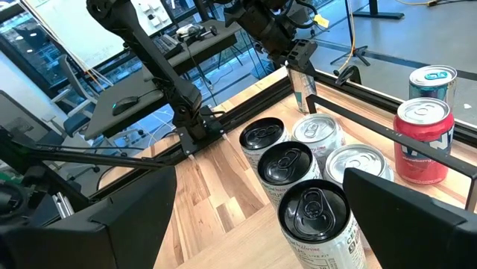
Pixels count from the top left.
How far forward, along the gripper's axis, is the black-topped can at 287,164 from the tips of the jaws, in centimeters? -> 10.7 cm or so.
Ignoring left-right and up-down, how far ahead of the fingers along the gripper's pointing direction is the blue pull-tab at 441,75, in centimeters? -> Still 24.2 cm.
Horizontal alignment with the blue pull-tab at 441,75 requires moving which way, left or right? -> Right, that's it.
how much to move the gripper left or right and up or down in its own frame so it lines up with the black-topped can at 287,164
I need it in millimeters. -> It's 30 mm right and 49 mm down in the gripper's frame.
